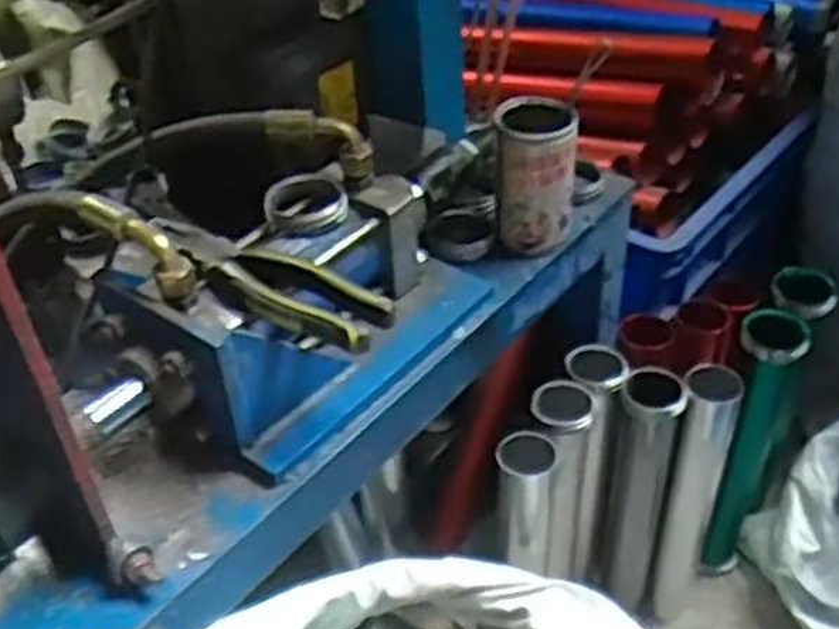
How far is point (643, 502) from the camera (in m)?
0.988
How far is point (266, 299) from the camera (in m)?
0.633
